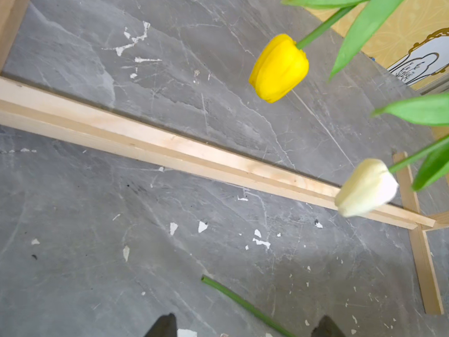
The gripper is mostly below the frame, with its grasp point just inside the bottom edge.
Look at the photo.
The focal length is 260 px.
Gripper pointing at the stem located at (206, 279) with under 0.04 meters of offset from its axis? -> no
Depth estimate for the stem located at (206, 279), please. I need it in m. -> ~0.235 meters
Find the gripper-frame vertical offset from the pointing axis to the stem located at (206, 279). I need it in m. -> down: 0.092 meters
